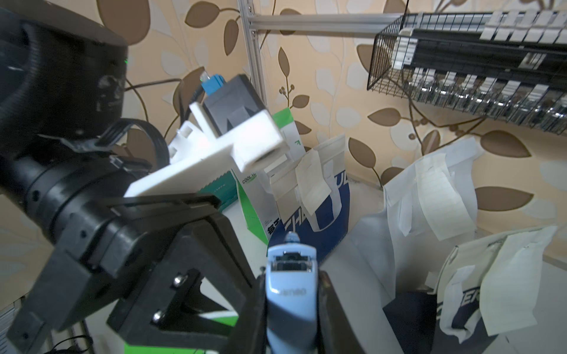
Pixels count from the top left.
[INFO] the spot at [420, 107] depth from viewpoint (millimetres): 476
[INFO] the spot at [318, 167] depth value (millimetres): 376
[INFO] the spot at [137, 20] camera distance (millimetres): 460
[INFO] lens-to-spot at [180, 235] distance (millimetres): 111
[INFO] the spot at [388, 114] depth (from camera) (millimetres): 527
[INFO] the spot at [221, 155] camera range (millimetres): 115
